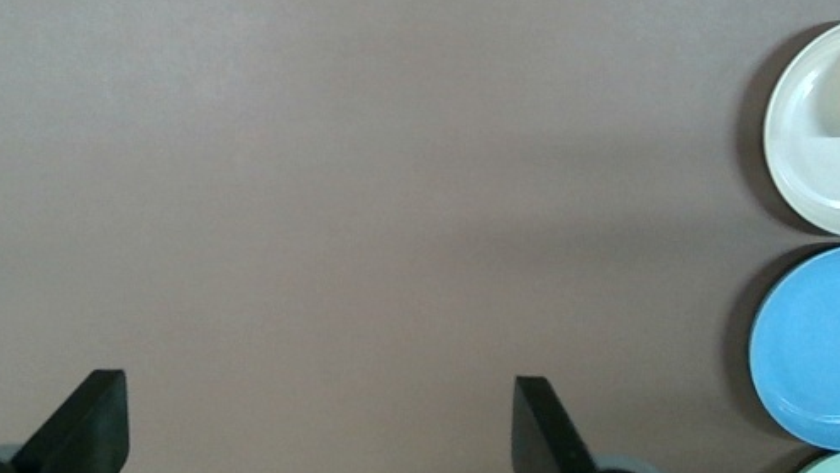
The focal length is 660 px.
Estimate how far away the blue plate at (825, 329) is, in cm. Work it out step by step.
Actual span ≈ 18.0 cm
Edge pixels: (823, 253), (823, 446)
Span in pixels = 446 - 253 = 193 px
Distance = focal length · actual span / span in pixels = 660 · 18.0 / 193 = 61.6 cm
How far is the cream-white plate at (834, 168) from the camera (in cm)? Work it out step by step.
Actual span ≈ 17.6 cm
Edge pixels: (831, 29), (831, 231)
Span in pixels = 231 - 29 = 202 px
Distance = focal length · actual span / span in pixels = 660 · 17.6 / 202 = 57.5 cm
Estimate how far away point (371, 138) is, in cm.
58.2
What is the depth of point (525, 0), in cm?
56.9
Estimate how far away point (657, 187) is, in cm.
58.6
